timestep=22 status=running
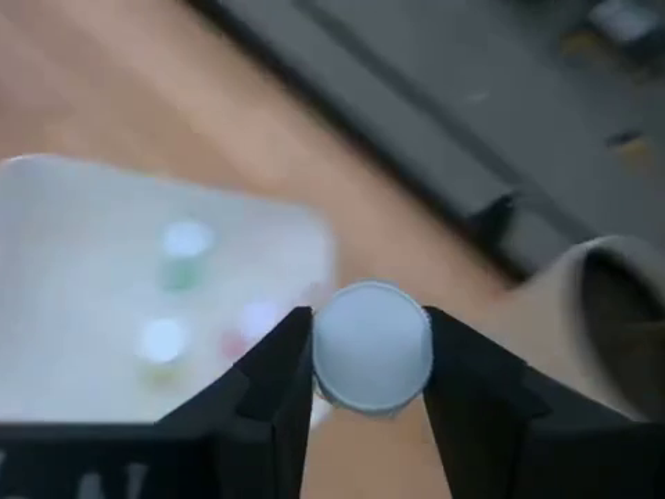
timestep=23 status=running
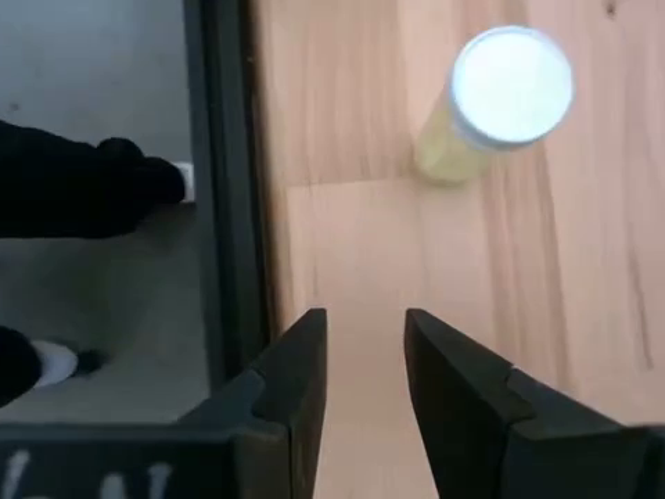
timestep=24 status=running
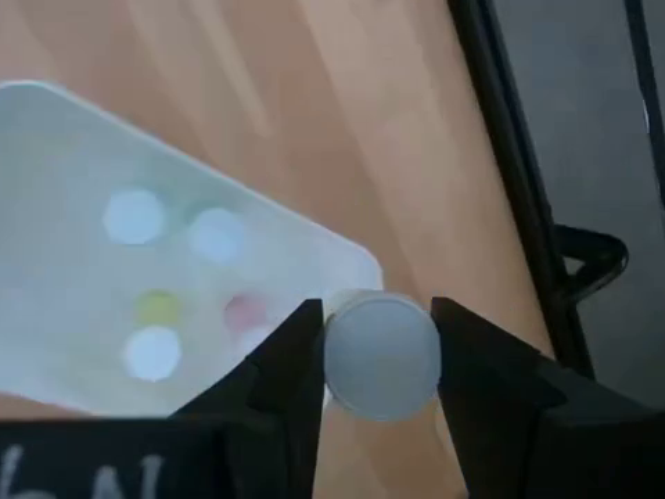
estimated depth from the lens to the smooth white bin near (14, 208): 0.239 m
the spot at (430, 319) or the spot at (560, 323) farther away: the spot at (560, 323)
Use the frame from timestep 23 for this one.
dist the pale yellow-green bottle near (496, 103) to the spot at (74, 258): 0.765 m
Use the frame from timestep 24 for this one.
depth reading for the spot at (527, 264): 0.377 m
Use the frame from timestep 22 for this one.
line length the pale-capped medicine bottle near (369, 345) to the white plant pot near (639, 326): 0.297 m
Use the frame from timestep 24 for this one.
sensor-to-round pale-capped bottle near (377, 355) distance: 0.091 m
